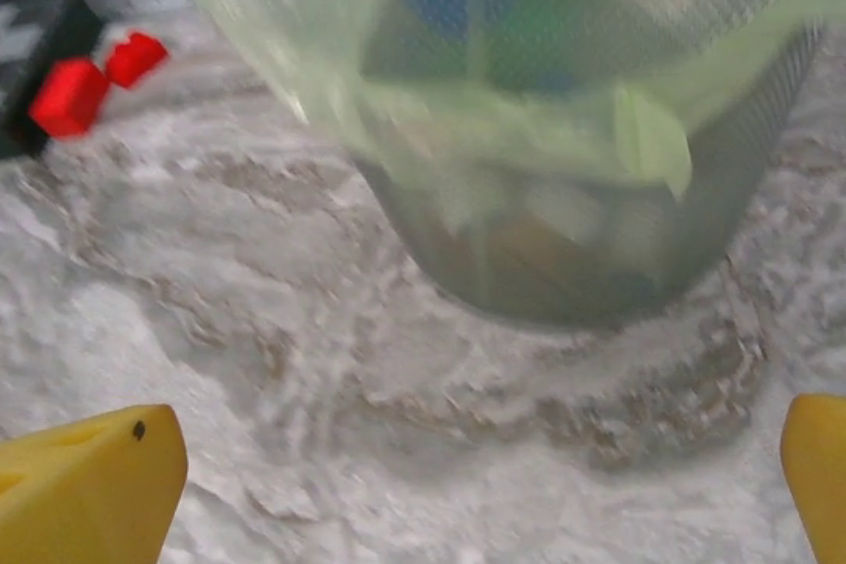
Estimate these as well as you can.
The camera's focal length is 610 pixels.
Input: Measure longest side of the red block at pixel (74, 92). Give it in centimetres. Leave out the unit.
Output: 6.7
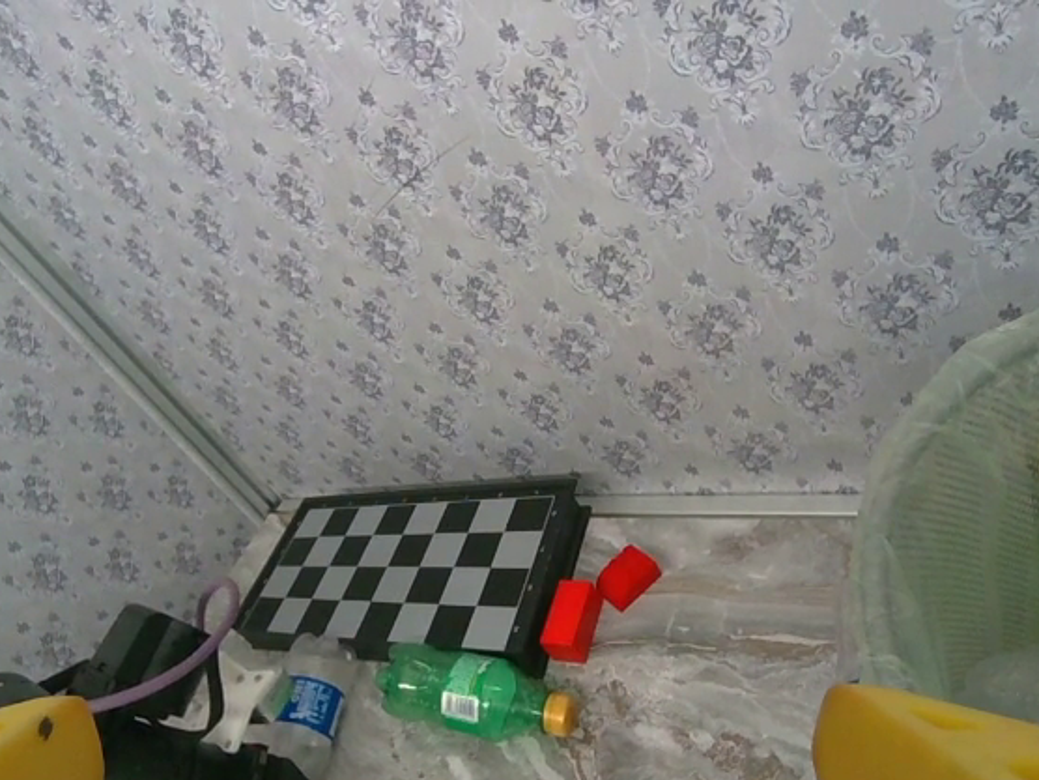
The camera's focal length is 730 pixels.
Input: Measure longest side of the green bottle. Give it in centimetres. Leave out the unit.
Output: 16.3
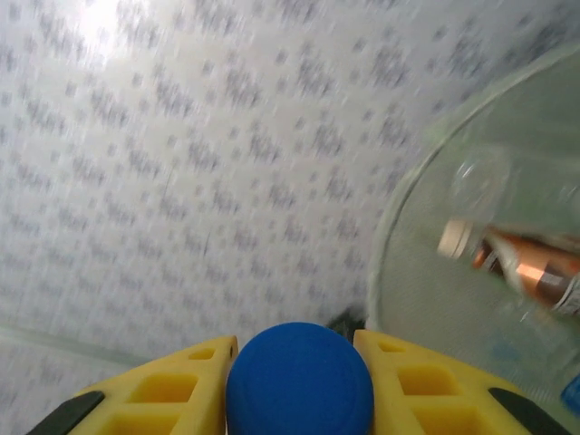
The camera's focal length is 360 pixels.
Input: Measure longest side of the white cap. Give it in centimetres. Leave out the unit.
Output: 3.2
